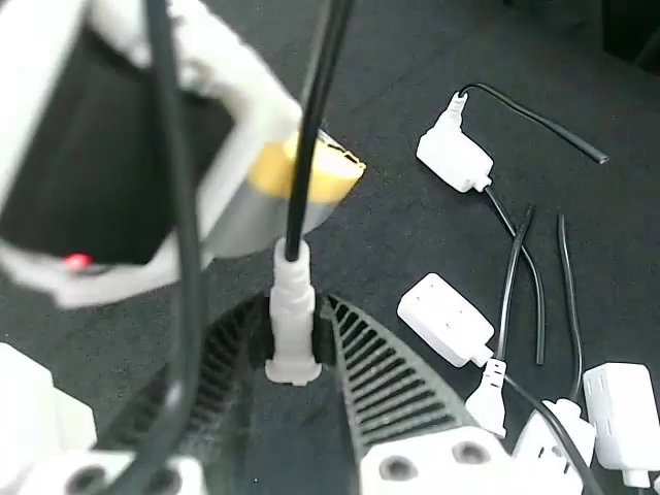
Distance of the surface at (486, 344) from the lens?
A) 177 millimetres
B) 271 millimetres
B)
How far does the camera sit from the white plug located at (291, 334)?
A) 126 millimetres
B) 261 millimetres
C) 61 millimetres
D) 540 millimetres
A)
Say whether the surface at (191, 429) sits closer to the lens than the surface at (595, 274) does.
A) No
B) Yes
B)
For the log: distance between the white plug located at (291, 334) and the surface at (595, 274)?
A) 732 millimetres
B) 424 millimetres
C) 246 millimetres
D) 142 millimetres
C)
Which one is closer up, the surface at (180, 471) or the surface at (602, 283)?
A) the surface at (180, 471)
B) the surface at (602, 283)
A)
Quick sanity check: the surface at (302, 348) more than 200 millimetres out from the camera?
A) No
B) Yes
A)
